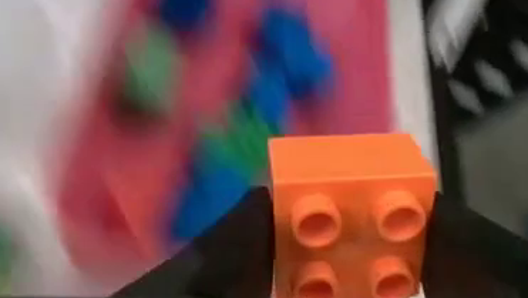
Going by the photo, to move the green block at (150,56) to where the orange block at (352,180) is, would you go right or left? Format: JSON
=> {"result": "right"}
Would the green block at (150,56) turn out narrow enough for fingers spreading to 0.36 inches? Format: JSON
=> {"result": false}
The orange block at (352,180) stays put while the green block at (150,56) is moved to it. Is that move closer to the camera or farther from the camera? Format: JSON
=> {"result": "closer"}
